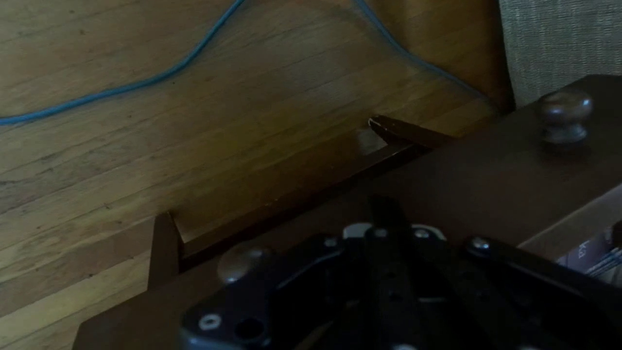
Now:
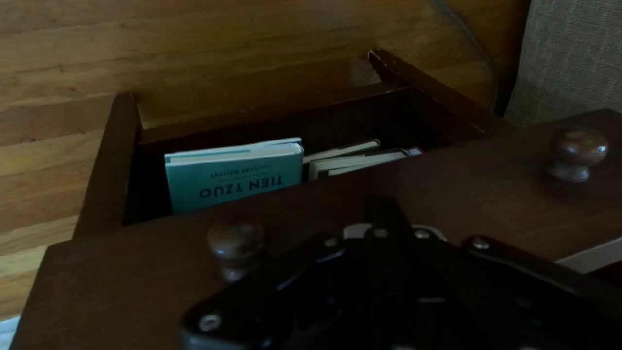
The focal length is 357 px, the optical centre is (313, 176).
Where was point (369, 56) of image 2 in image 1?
[370, 124]
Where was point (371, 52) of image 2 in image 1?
[371, 120]
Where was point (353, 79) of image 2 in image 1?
[361, 148]
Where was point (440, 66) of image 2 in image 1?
[439, 114]
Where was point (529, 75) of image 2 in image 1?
[526, 100]
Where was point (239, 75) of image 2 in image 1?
[258, 171]
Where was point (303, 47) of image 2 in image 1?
[309, 133]
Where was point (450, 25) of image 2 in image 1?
[435, 78]
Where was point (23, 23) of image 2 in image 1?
[72, 178]
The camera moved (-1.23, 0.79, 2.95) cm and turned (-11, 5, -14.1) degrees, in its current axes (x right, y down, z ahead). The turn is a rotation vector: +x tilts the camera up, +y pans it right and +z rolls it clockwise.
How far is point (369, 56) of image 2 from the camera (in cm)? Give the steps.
Match in image 1: (370, 124)
Lens distortion: small
With the camera's turn undone = (370, 124) rotated by (11, -5, 14.1) degrees = (360, 65)
Shift in x = 360 - 369 = -9 px, too small to triangulate
Depth: about 64.3 cm
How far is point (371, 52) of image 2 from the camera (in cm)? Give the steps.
Match in image 1: (371, 120)
Lens distortion: small
With the camera's turn undone = (371, 120) rotated by (11, -5, 14.1) degrees = (362, 61)
Shift in x = 362 - 371 = -9 px, too small to triangulate
Depth: about 63.2 cm
